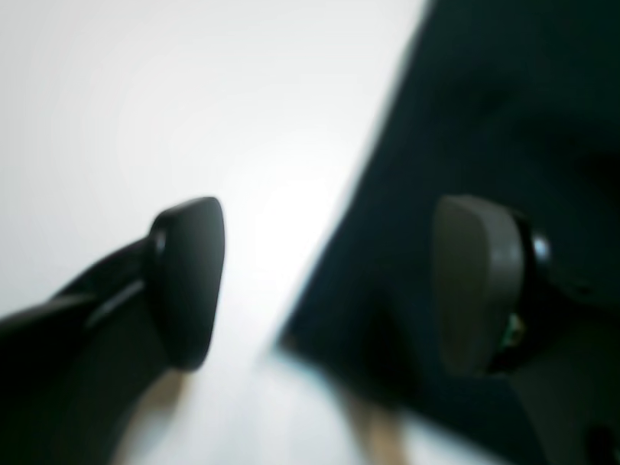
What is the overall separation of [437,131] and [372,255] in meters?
0.08

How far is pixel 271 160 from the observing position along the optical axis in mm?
194

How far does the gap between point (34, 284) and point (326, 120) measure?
142 millimetres

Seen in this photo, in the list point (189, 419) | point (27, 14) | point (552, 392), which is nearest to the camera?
point (552, 392)

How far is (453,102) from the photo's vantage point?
22.2 cm

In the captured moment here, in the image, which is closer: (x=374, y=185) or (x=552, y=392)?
(x=552, y=392)

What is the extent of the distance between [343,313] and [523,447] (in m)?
0.09

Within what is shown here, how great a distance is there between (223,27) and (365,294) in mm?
158

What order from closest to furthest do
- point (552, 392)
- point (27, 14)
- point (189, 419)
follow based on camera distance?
1. point (552, 392)
2. point (189, 419)
3. point (27, 14)

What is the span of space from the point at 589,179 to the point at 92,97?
24.6cm

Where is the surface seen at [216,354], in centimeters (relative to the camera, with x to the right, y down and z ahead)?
(-3.4, 4.5, 15.5)

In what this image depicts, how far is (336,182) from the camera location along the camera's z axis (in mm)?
193

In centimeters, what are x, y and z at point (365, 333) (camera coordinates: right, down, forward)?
(2.2, 4.0, 16.5)

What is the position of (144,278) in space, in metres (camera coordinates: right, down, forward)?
(-0.030, 0.008, 0.077)

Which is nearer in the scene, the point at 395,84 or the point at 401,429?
the point at 401,429

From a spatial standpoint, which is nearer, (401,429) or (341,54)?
(401,429)

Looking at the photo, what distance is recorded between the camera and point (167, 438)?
0.465 ft

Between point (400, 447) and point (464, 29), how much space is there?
0.757ft

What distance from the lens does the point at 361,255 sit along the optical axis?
17.9cm

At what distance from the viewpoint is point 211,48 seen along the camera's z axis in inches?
8.58

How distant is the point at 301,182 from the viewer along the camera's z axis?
19.1 cm

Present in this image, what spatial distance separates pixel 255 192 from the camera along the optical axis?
0.611 feet

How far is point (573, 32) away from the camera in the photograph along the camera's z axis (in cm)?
25.7
